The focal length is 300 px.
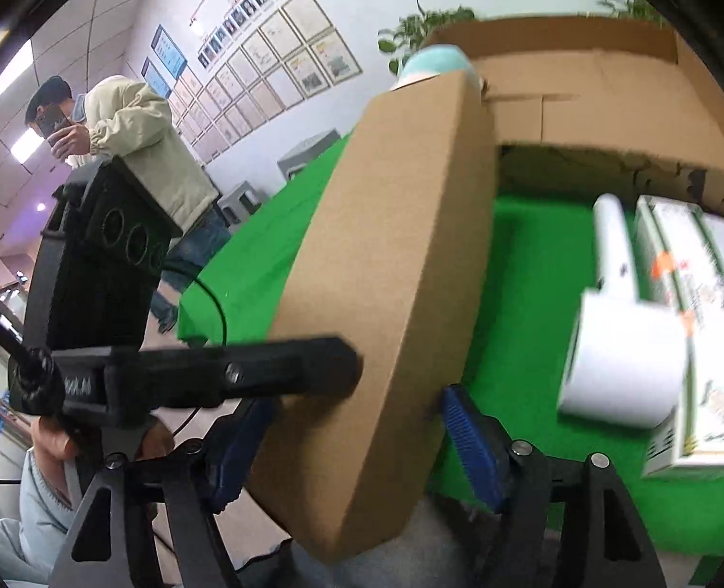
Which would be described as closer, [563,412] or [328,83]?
[563,412]

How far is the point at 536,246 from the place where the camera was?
0.197 metres

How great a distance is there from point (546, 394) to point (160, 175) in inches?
43.37

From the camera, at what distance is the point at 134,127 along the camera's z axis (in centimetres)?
54.6

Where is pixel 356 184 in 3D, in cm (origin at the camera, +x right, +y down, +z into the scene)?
(-0.3, -6.1, 15.7)

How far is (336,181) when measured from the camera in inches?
6.60

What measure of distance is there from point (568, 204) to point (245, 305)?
37.9 centimetres

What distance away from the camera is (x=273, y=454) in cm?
11.1

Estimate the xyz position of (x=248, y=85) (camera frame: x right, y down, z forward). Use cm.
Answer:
(-87.5, -166.5, 177.0)

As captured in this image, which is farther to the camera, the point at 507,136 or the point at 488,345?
the point at 507,136

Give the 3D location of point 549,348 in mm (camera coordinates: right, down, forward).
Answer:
(111, 31, 147)

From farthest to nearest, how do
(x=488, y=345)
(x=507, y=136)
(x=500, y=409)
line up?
(x=507, y=136), (x=488, y=345), (x=500, y=409)

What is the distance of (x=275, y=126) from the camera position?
80.19 inches

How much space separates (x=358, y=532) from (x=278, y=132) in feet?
8.337

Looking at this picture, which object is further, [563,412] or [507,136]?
[507,136]

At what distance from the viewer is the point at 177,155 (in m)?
0.821

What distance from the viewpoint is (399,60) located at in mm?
957

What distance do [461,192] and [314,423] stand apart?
12.2 centimetres

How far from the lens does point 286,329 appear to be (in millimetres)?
139

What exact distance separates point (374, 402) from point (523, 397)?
0.097 m

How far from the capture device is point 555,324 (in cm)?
15.3

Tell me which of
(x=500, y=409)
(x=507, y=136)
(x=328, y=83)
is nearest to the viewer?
(x=500, y=409)

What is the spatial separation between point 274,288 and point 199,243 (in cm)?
70.6
